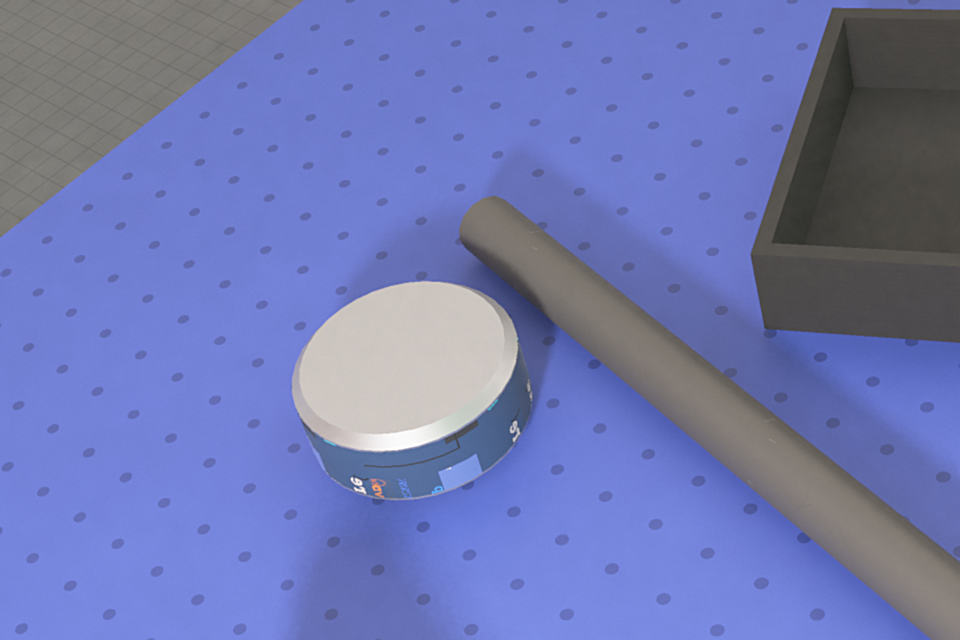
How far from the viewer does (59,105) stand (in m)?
2.56

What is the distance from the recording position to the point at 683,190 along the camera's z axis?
0.90 metres

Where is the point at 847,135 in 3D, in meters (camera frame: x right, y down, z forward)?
(0.147, -0.074, 0.896)

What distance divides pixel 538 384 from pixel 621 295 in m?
0.05

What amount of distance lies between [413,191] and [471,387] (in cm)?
16.2

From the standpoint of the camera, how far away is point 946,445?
77.5 cm

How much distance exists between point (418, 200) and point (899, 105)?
0.656 feet

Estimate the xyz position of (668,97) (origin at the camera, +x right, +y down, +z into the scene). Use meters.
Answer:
(0.079, -0.094, 0.943)

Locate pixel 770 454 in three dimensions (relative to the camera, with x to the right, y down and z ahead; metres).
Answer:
(0.098, 0.045, 0.757)

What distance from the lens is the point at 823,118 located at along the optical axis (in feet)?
2.86

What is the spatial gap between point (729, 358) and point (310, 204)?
0.21 m

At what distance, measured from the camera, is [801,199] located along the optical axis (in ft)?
2.78

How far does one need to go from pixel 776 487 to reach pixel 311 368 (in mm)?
180

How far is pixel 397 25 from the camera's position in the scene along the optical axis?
3.357 ft

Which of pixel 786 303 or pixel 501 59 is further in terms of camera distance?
pixel 501 59

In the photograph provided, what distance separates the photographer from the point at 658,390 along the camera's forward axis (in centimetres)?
79.7

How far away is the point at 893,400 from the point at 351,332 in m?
0.20

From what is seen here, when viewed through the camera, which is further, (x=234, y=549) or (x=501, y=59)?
(x=501, y=59)

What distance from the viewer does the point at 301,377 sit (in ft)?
2.69

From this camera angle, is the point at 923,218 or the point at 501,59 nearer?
the point at 923,218

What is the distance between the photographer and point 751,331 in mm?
835
